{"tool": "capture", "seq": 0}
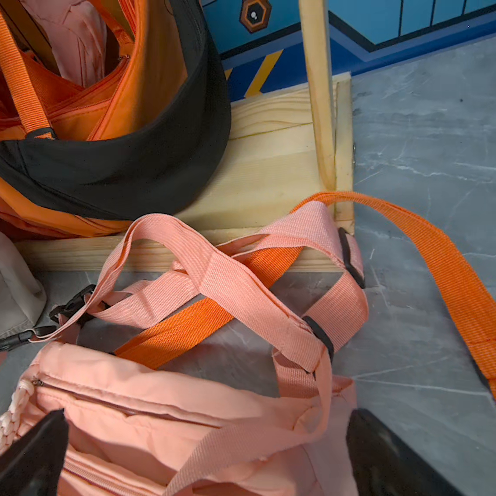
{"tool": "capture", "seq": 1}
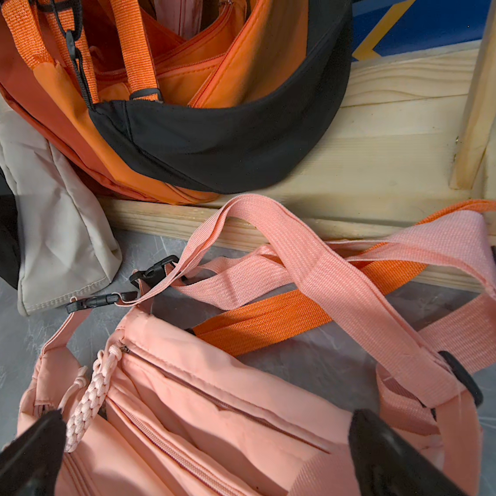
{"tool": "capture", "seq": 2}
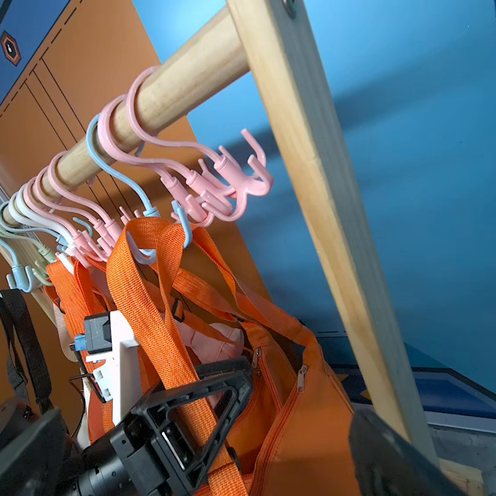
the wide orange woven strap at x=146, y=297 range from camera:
0.242 m
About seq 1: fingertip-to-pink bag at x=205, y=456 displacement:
Left 0.002 m; down 0.106 m; forward 0.056 m
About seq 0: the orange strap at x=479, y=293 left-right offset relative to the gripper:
Right 0.183 m
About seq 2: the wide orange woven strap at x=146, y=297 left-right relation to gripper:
Left
